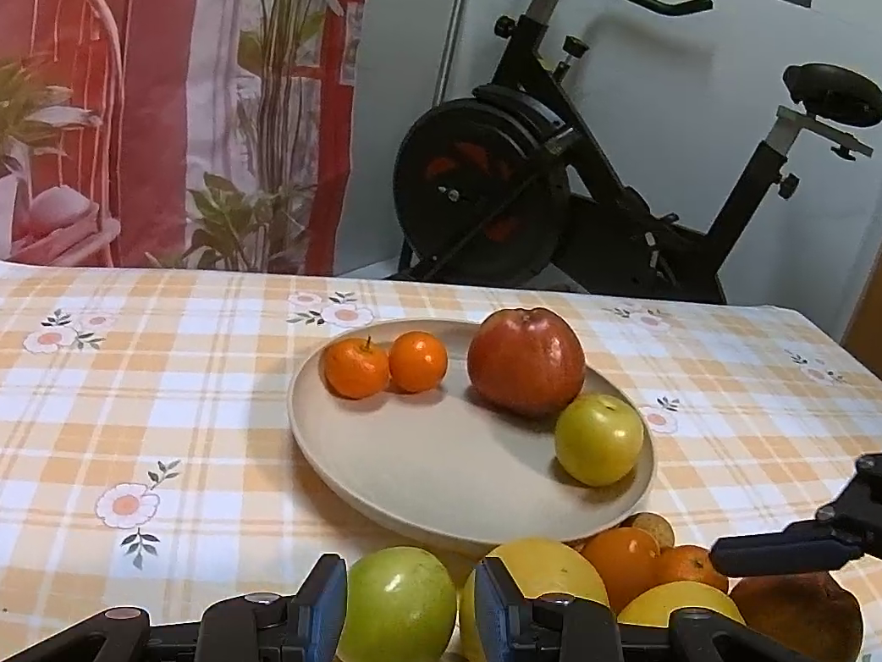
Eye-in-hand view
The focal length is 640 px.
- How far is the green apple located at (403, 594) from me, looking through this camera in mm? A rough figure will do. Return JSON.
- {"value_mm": 208}
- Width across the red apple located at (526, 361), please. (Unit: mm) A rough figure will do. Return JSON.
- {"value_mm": 67}
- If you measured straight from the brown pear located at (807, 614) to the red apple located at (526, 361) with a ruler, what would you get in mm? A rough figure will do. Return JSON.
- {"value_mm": 199}
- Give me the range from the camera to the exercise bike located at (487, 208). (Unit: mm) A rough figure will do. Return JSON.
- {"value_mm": 1386}
